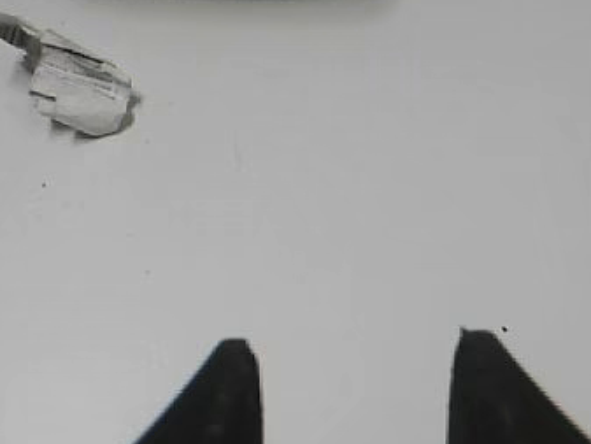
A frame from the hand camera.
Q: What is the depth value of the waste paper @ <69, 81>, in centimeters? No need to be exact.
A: 47
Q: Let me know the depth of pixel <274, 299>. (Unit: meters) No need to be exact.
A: 0.38
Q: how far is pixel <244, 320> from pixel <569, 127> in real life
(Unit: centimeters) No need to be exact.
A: 20
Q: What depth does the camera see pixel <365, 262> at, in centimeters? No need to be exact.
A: 40
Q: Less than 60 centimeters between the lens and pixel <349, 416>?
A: Yes.
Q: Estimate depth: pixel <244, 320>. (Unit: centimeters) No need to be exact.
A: 38
